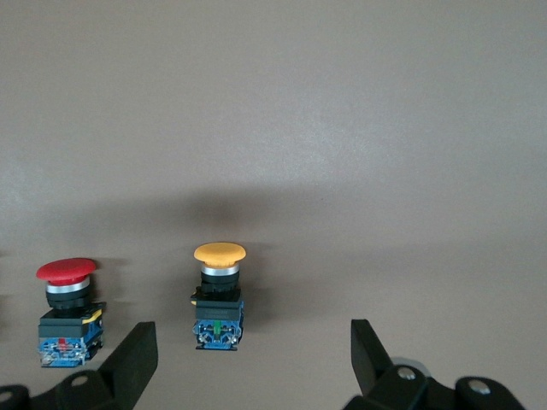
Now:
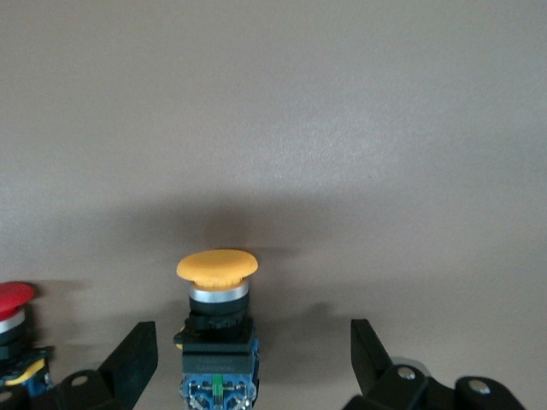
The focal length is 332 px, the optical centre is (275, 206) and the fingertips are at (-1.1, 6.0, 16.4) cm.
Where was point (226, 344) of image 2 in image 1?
[224, 302]
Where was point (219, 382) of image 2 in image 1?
[218, 325]
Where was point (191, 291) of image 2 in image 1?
[202, 268]
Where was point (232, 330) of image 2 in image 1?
[228, 294]
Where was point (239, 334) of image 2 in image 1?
[232, 296]
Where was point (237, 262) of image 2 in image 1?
[233, 251]
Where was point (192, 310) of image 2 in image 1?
[203, 280]
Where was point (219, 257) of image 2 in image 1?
[221, 247]
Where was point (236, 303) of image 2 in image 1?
[231, 277]
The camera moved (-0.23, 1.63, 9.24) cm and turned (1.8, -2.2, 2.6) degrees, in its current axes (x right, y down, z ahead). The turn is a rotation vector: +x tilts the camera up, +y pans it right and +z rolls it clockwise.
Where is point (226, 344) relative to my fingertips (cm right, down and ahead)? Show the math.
Same point in image 1: (224, 302)
Lens distortion: small
With the camera's turn undone = (224, 302) rotated by (-1.8, 2.2, -2.6) degrees = (241, 315)
Shift in y = 315 − 344 = -29 px
Pixels from centre = 315 − 206 = 109 px
Depth = (focal length × move down − pixels from centre × move ahead) ÷ shift = (332 × 1.63 − 109 × 9.24) ÷ (-29) = (541.16 − 1007.16) ÷ (-29) = -466 ÷ (-29) = 16.1 cm
Right of the camera = (x − centre x) × depth ÷ focal length = (226 − 275) × 16.1 ÷ 332 = -2.4 cm
Down from the camera = (y − centre y) × depth ÷ focal length = (344 − 206) × 16.1 ÷ 332 = 6.7 cm
From the fingertips = (right, down, depth) − fingertips = (-2.4, 6.7, 16.1) − (-1.1, 6.0, 16.4) = (-1.3, 0.7, -0.3) cm
Between the fingers? yes
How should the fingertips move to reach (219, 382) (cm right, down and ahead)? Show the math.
Same point in image 1: (218, 325)
Lens distortion: small
With the camera's turn undone = (218, 325) rotated by (-1.8, 2.2, -2.6) degrees = (236, 338)
Shift in y = 338 − 382 = -44 px
Pixels from centre = 338 − 206 = 132 px
Depth = (focal length × move down − pixels from centre × move ahead) ÷ shift = (332 × 1.63 − 132 × 9.24) ÷ (-44) = (541.16 − 1219.68) ÷ (-44) = -678.52 ÷ (-44) = 15.4 cm
Right of the camera = (x − centre x) × depth ÷ focal length = (219 − 275) × 15.4 ÷ 332 = -2.6 cm
Down from the camera = (y − centre y) × depth ÷ focal length = (382 − 206) × 15.4 ÷ 332 = 8.2 cm
From the fingertips = (right, down, depth) − fingertips = (-2.6, 8.2, 15.4) − (-1.1, 6.0, 16.4) = (-1.5, 2.2, -1.0) cm
Between the fingers? no
